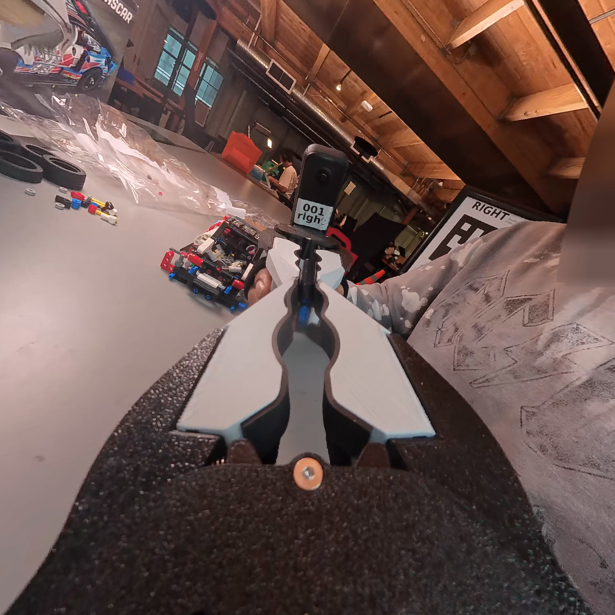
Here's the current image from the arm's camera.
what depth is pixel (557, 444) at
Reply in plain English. Along the camera's viewing axis, pixel (557, 444) is 20.7 centimetres out.
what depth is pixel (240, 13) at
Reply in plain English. Along the camera's viewing axis, pixel (240, 13) is 476.8 centimetres out.
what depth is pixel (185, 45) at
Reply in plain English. Along the camera's viewing axis, pixel (185, 45) is 405.1 centimetres out.
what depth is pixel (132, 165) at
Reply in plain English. Along the camera's viewing axis, pixel (132, 165) is 46.8 centimetres out.
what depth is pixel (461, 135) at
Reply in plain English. Along the camera's viewing axis, pixel (461, 135) is 379.6 centimetres out.
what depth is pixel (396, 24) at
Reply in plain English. Along the camera's viewing axis, pixel (396, 24) is 301.6 centimetres out.
